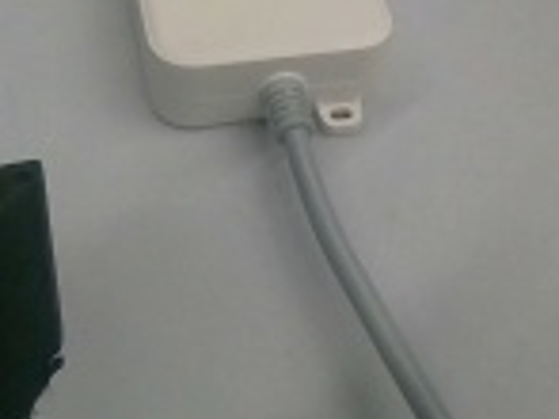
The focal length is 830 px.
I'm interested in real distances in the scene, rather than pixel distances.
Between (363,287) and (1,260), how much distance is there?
0.450ft

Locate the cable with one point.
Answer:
(382, 329)

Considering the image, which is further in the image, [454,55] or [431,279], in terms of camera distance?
[454,55]

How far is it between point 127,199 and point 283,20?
6.6 cm

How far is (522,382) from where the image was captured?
214mm

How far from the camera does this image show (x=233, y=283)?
0.730ft

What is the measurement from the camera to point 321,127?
0.817 feet

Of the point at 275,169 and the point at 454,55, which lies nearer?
the point at 275,169

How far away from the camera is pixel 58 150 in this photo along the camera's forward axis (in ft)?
0.787

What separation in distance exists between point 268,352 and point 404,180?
0.066 metres

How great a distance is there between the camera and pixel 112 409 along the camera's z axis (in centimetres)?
20.4

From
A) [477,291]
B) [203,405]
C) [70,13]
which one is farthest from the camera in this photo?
[70,13]

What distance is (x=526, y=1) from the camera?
288 mm

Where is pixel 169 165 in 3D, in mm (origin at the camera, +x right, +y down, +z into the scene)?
(-30, -13, 240)

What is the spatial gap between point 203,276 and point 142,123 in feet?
0.172

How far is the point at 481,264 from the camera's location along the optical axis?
0.758 feet

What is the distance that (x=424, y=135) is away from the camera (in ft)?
0.829

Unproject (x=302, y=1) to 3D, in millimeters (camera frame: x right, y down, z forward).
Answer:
(7, -61, 239)
